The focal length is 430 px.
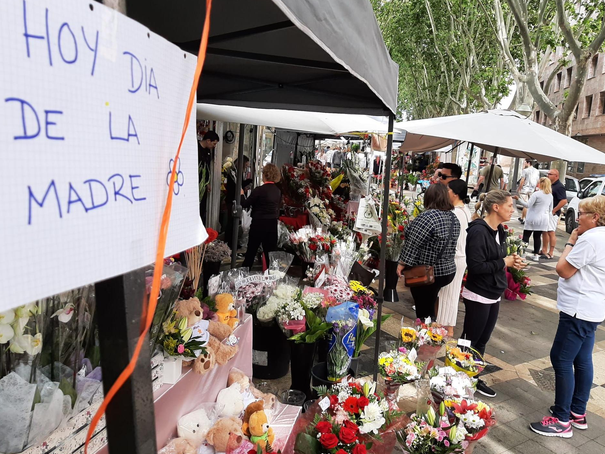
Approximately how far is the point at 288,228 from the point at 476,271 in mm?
3396

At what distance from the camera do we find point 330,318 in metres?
3.37

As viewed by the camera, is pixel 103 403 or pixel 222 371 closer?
pixel 103 403

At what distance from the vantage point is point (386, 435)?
2.41m

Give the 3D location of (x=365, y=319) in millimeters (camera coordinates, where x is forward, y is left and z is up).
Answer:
(3363, -490, -721)

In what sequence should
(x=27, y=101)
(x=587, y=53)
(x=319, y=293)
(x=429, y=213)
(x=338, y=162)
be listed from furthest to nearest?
1. (x=338, y=162)
2. (x=587, y=53)
3. (x=429, y=213)
4. (x=319, y=293)
5. (x=27, y=101)

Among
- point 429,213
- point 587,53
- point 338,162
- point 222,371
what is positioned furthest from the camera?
point 338,162

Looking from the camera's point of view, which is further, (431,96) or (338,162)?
(431,96)

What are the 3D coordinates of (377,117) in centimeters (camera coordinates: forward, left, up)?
(795, -139, 203)

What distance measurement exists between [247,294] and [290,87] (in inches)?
66.9

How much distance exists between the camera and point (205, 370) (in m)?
2.51

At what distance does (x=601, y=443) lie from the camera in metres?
3.61

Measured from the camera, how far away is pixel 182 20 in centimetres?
199

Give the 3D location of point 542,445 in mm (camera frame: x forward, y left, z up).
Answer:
(3505, -1940, -1763)

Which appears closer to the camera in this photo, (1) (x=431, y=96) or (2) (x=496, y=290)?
(2) (x=496, y=290)

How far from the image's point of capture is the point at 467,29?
1585 centimetres

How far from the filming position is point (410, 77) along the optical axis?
102 feet

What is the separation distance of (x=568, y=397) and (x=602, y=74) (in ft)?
101

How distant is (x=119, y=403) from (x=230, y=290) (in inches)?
105

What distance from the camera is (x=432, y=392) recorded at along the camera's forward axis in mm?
2794

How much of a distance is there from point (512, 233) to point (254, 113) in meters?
5.52

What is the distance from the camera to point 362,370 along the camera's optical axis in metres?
4.10

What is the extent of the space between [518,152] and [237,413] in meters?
8.77
